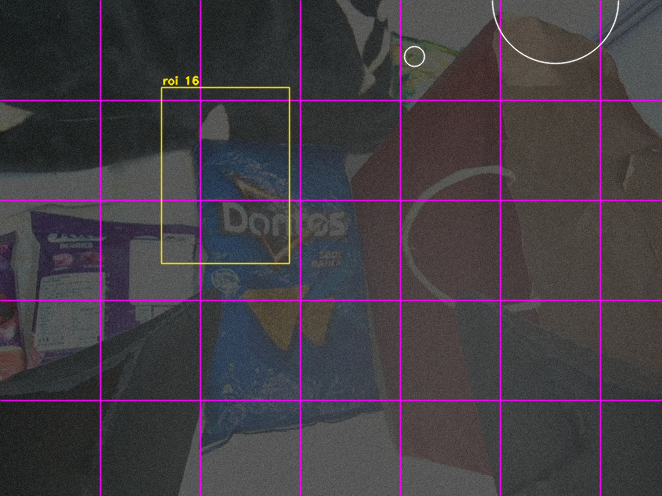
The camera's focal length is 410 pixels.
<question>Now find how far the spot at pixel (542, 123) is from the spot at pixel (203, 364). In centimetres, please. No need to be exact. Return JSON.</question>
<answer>{"result_cm": 36}</answer>
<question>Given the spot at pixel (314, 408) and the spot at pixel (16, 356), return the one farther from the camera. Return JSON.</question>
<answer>{"result": "spot at pixel (314, 408)"}</answer>
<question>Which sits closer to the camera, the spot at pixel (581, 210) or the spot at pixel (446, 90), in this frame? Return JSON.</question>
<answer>{"result": "spot at pixel (446, 90)"}</answer>
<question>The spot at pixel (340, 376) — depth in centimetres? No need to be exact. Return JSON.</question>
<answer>{"result_cm": 39}</answer>
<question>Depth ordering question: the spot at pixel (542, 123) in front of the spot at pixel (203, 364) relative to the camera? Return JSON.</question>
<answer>{"result": false}</answer>
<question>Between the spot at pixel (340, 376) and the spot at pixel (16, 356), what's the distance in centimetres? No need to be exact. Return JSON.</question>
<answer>{"result_cm": 27}</answer>
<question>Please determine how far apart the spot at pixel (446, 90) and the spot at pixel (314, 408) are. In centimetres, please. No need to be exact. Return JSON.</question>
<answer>{"result_cm": 29}</answer>
